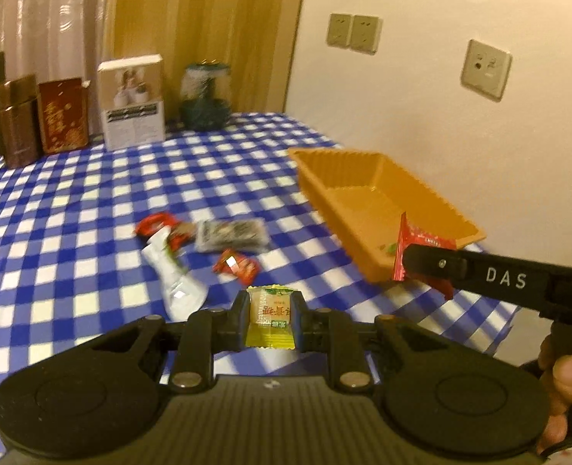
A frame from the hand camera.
What is the distance between the camera and the yellow candy at 270,315? I need it in m. No need to be exact. Answer in JSON. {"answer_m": 0.13}
Next, the distance between the yellow candy at 270,315 and the surface at 216,100. I need it in m. No need to be exact. Answer in JSON. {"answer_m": 0.62}
From the camera's viewpoint, is the surface at 393,288 closer in than the surface at 216,100? Answer in JSON. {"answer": true}
Depth estimate for the surface at 380,113, please. I need it in m. No need to be exact. Answer in JSON. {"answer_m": 0.56}
Is the surface at 354,117 nearer than 0.4 m to the camera or not? Answer in JSON. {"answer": false}
